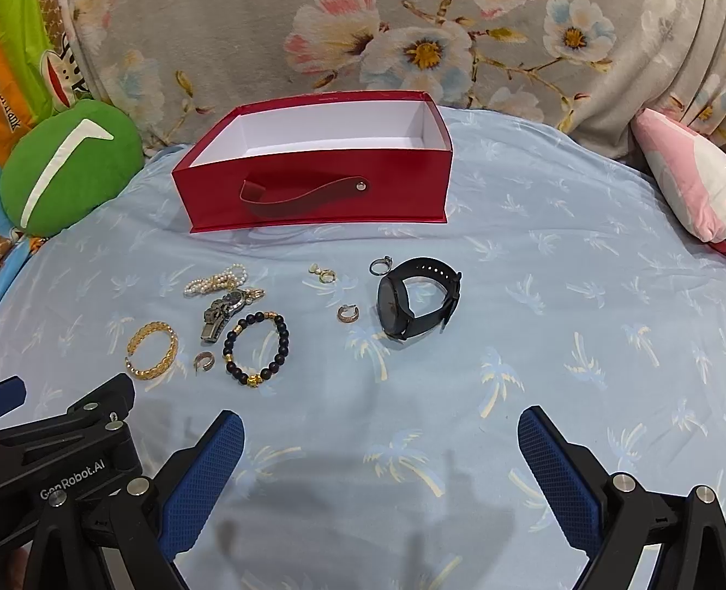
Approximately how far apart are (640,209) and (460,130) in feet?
1.20

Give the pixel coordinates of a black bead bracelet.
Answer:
[256,349]

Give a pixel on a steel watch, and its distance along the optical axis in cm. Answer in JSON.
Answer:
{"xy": [222, 311], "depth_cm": 28.5}

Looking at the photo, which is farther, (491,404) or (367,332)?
(367,332)

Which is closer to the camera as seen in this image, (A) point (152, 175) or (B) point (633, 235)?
(B) point (633, 235)

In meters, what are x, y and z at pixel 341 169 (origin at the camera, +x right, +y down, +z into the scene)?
(-0.024, -0.133, 0.342)

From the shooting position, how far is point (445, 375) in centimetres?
24.0

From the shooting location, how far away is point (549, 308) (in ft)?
0.93

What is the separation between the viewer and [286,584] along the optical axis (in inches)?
5.42

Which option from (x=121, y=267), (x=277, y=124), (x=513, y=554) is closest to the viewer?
(x=513, y=554)

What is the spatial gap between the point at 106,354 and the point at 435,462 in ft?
1.03

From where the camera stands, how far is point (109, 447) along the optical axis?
0.08m

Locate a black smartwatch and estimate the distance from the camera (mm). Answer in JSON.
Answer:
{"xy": [417, 298], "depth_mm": 298}

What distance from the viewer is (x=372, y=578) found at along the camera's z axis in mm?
141

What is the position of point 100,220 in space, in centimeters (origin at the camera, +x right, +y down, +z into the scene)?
(-49.0, -14.9, 47.9)

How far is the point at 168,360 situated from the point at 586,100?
82.5 centimetres

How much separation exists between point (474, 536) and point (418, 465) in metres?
0.06

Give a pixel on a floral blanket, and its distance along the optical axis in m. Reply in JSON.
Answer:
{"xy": [435, 35], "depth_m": 0.477}

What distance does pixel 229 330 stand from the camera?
11.05 inches

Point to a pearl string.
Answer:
(215,279)

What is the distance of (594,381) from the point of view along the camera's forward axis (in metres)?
0.22

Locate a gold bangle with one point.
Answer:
[153,350]

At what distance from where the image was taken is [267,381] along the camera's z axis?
0.794 ft
